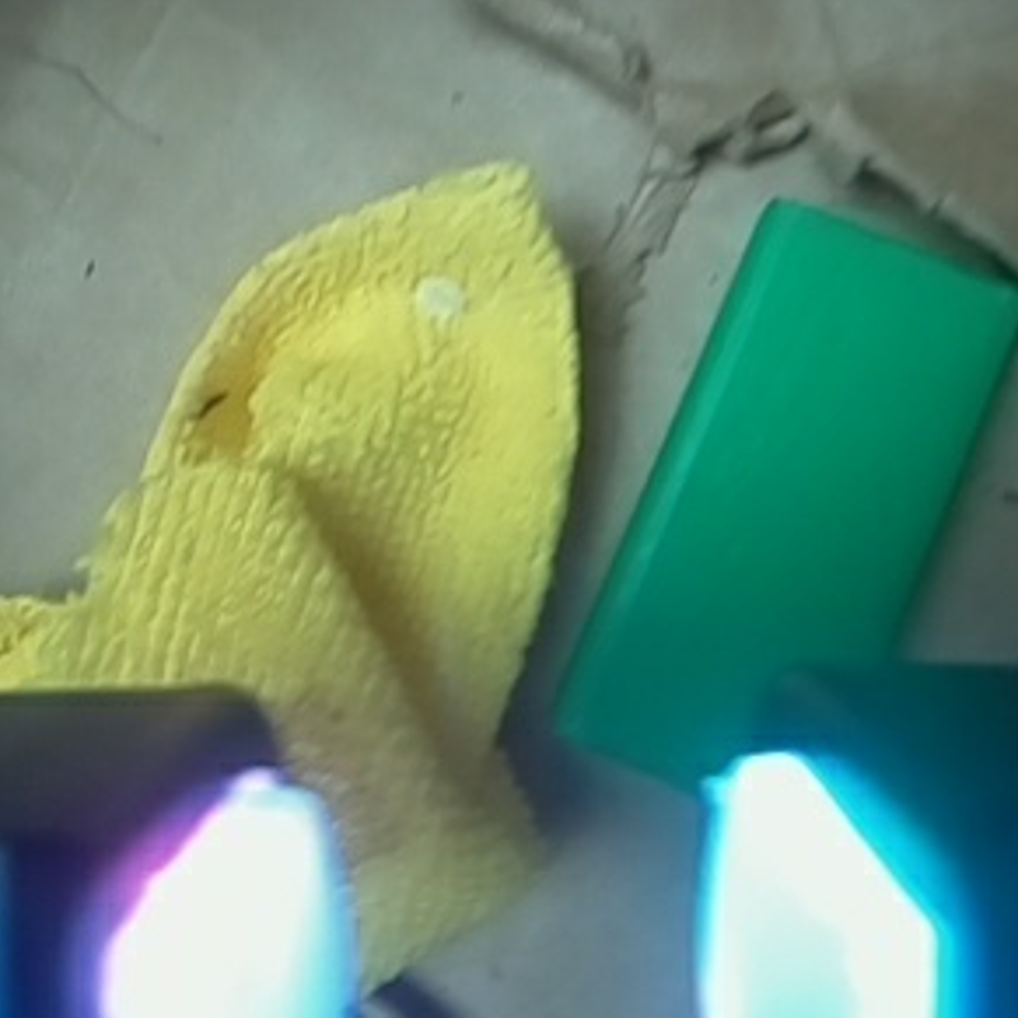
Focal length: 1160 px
the green block at (813, 463) broader than 5 centimetres
Answer yes or no. -> no
Give me the longest visible dimension of the green block at (813, 463). -> 6.1 centimetres
what is distance of the green block at (813, 463) to the camera -> 12.0 centimetres
